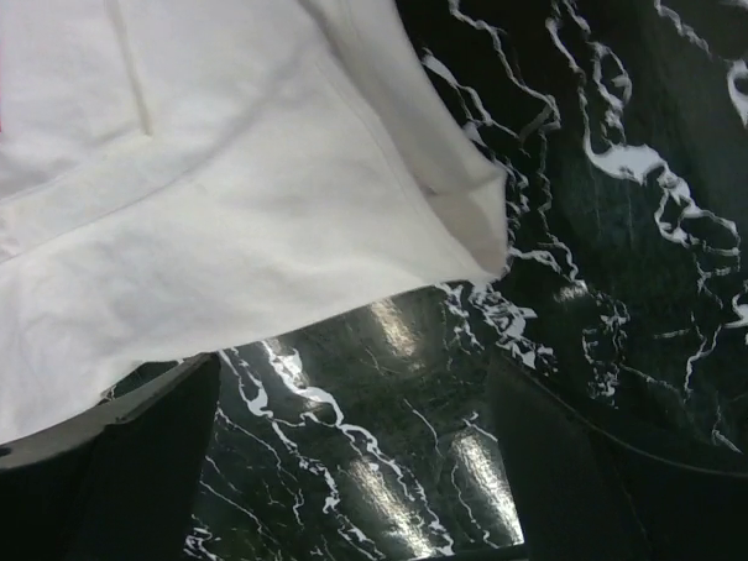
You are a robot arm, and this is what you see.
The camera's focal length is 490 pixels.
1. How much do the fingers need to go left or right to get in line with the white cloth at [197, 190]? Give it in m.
left: 0.085 meters
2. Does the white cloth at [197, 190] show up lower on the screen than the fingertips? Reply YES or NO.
NO
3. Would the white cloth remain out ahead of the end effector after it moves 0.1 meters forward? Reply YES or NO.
YES
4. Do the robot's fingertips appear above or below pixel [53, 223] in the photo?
below
